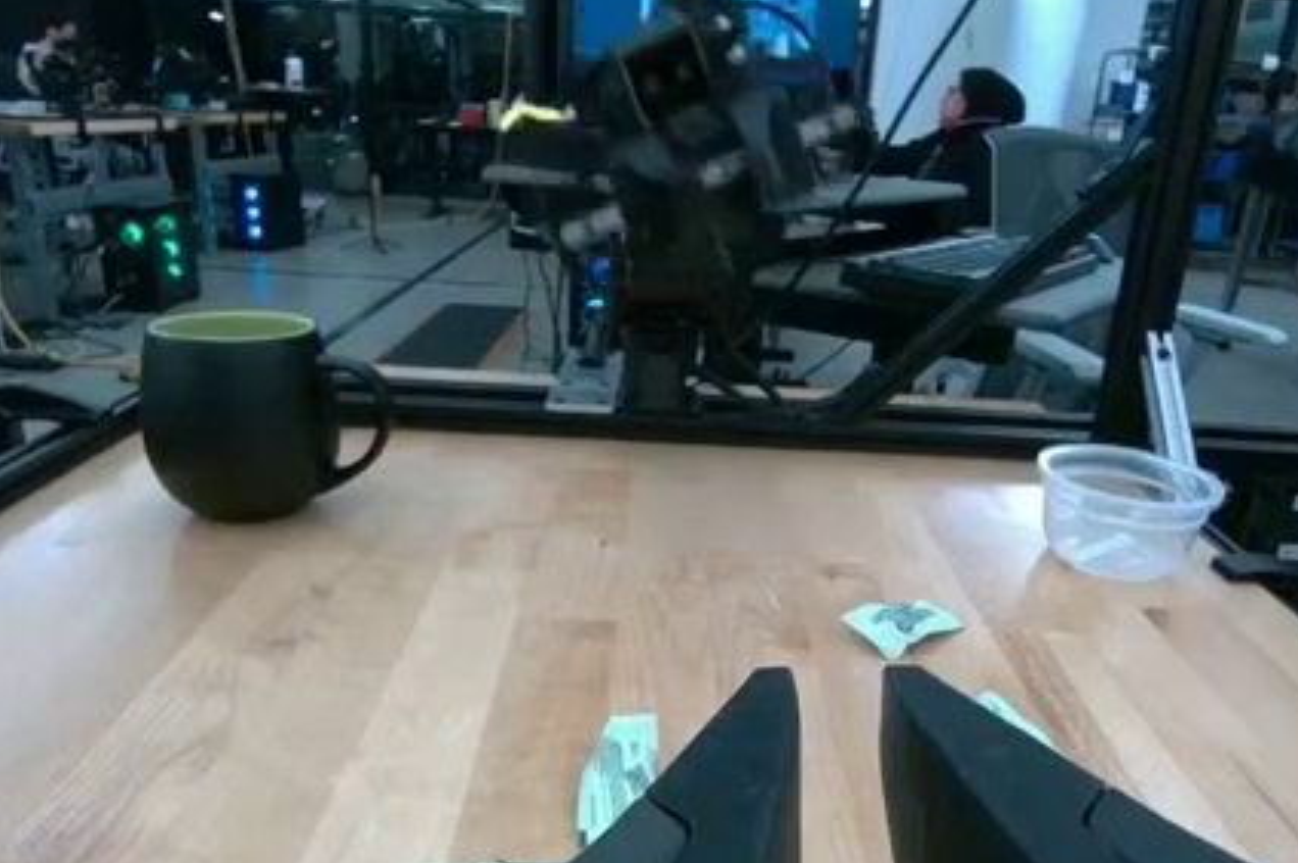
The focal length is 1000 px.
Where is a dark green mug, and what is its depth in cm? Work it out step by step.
Location: (243, 414)
Edge pixels: (264, 310), (264, 518)
Size in the image = 518 - 310 = 208 px
Actual size ≈ 11.9 cm
Depth = focal length × actual size / size in the image = 1000 × 11.9 / 208 = 57.2 cm
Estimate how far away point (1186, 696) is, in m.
0.461
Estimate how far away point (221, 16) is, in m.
4.067
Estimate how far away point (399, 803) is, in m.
0.352
